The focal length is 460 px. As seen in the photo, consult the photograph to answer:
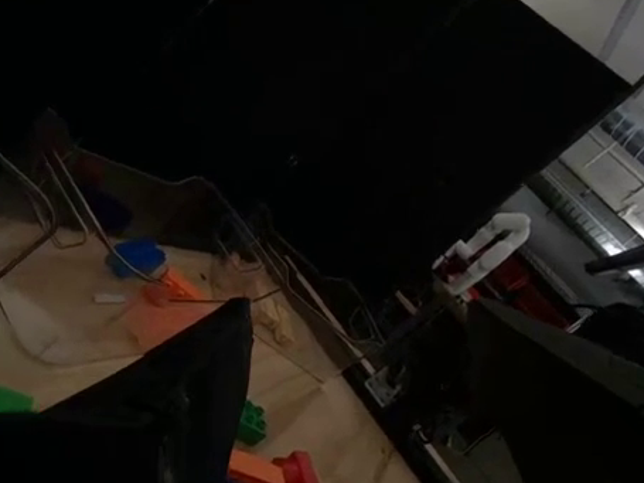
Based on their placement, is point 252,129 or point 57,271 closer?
point 57,271

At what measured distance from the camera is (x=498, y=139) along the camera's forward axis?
129.7cm

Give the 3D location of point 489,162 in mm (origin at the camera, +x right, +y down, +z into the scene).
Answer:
(480, -227, 1312)

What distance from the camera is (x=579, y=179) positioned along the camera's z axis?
3658mm

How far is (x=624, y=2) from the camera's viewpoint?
262.0 cm

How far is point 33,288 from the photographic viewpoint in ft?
1.217

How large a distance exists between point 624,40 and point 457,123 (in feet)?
7.617

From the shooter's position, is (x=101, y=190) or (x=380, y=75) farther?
(x=380, y=75)

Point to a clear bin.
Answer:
[38,257]

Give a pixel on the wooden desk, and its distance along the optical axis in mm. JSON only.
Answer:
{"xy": [79, 315], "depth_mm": 391}

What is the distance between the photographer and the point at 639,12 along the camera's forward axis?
2613mm

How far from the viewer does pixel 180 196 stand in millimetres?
537

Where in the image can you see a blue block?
(136, 255)

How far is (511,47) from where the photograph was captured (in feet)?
4.141

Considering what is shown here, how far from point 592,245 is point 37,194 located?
4.158m

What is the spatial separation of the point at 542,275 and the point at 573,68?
2.985m

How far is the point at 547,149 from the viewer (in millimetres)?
1256

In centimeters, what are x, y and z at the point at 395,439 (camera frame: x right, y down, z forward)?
(12.2, 33.0, 76.0)

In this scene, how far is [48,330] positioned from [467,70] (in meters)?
1.268

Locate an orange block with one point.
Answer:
(173,289)
